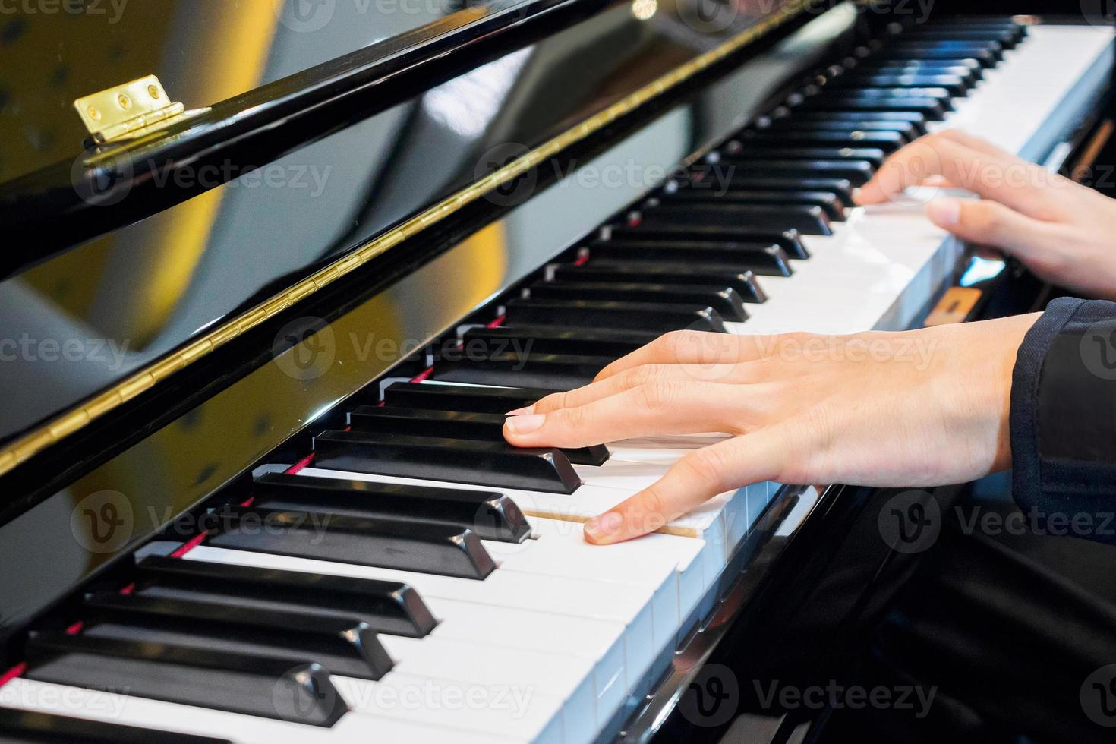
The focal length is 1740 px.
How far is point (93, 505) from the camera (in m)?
0.49
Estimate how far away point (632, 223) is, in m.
0.73
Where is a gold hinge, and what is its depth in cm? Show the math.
Location: (130, 109)
Opposite edges: (78, 115), (206, 108)
Span in the image = sqrt((206 - 78)**2 + (115 - 108)**2) = 128 px
Real span ~ 3.9 cm
Distance from the camera = focal length * real span / span in the image = 1740 * 3.9 / 128 = 53.0 cm
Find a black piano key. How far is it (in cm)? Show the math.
Location: (189, 677)
Opposite edges: (26, 653), (343, 699)
Span in the image = sqrt((343 - 26)**2 + (699 - 653)**2) = 320 px
Real span ~ 8.4 cm
Distance from the camera = focal length * real span / span in the image = 1740 * 8.4 / 320 = 45.7 cm
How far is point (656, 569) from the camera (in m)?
0.48
